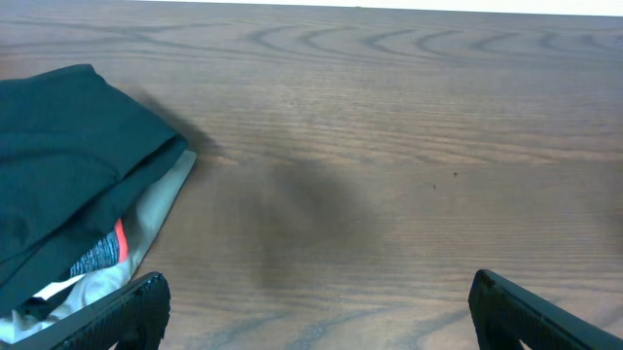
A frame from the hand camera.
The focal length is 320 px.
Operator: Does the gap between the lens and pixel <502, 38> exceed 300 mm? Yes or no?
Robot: yes
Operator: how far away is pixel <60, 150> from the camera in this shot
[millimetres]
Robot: Estimated at 242 mm.
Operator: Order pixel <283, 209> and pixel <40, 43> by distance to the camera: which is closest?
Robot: I'd say pixel <283, 209>.
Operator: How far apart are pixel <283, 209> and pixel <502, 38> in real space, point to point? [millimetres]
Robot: Around 519 mm, point to point.
